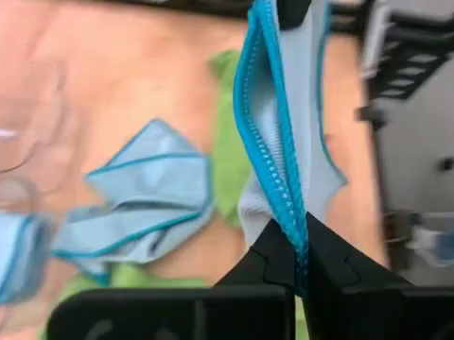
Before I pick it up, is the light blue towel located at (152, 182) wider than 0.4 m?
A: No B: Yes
A
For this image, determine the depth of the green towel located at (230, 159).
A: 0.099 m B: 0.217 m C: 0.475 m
C
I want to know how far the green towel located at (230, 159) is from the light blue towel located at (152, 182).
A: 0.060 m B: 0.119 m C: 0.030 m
B
